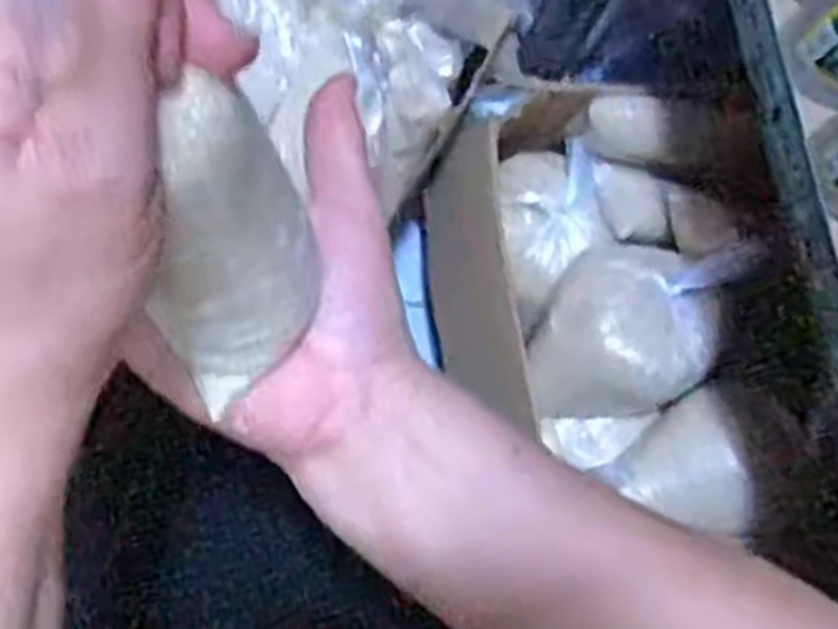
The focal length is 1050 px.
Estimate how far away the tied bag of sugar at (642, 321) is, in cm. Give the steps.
Endpoints: (536, 413), (754, 246)
Physical size ≈ 19.5 cm
Size in pixels = √((754 − 536)² + (413 − 246)²) = 275 px
Depth = focal length × physical size ÷ size in pixels = 1050 × 19.5 ÷ 275 = 74.5 cm
